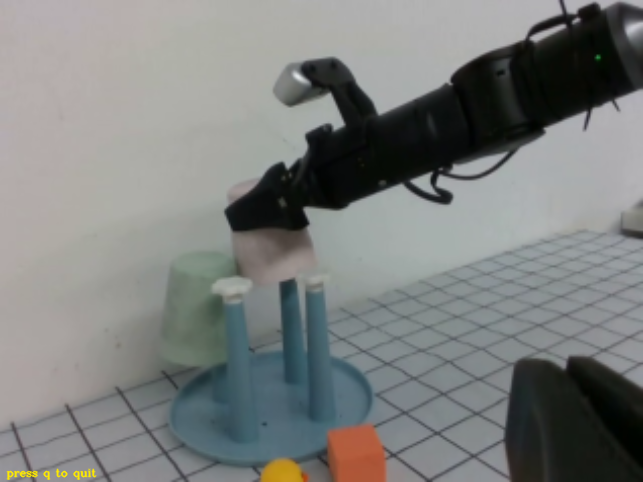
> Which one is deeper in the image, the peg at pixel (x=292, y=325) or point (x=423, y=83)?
point (x=423, y=83)
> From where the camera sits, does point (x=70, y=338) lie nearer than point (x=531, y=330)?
yes
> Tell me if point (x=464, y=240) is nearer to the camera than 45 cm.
no
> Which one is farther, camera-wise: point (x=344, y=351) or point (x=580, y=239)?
point (x=580, y=239)
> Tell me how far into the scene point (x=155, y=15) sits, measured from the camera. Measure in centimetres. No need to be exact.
approx. 56 cm
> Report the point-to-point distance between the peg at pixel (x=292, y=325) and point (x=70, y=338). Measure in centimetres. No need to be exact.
approx. 21 cm
